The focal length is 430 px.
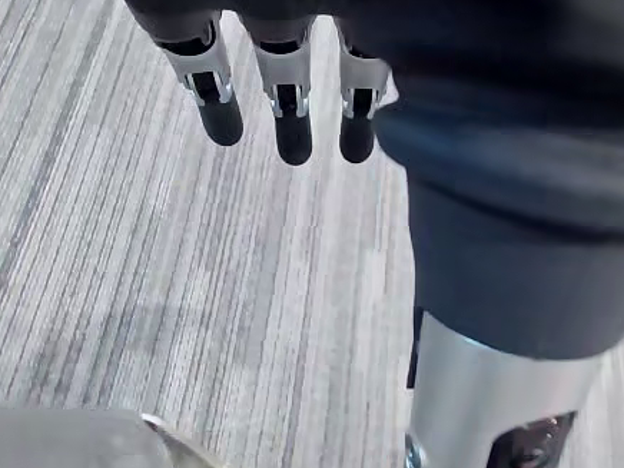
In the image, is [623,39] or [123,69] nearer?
[623,39]

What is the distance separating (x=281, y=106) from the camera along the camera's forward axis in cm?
16.7

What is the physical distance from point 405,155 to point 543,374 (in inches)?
1.77

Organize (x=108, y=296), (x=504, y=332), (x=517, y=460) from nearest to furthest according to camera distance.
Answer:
(x=504, y=332) < (x=517, y=460) < (x=108, y=296)

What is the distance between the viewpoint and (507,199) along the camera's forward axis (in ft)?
0.18

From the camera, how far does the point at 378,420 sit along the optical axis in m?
0.48

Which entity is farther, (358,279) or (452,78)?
(358,279)

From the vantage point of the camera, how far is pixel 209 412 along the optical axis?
16.48 inches

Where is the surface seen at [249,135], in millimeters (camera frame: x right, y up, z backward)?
(-70, 114, -508)

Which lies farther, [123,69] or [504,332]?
[123,69]

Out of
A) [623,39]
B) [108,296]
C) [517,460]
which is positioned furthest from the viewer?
[108,296]

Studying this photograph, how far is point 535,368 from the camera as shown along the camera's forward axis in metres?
0.07

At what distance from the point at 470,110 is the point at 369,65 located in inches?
3.13

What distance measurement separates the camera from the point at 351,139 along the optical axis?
0.17 meters

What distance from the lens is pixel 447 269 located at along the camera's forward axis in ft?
0.22

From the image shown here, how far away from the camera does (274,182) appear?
0.50 metres

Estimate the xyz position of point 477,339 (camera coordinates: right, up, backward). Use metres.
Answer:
(0.028, -0.018, -0.072)

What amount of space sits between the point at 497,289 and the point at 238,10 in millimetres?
66

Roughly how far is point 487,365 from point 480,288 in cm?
1.8

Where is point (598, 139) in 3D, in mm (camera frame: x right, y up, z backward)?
(37, 12, -51)

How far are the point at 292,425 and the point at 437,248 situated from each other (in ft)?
1.39

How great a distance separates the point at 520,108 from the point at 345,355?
1.503 feet

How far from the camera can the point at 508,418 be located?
0.08 metres
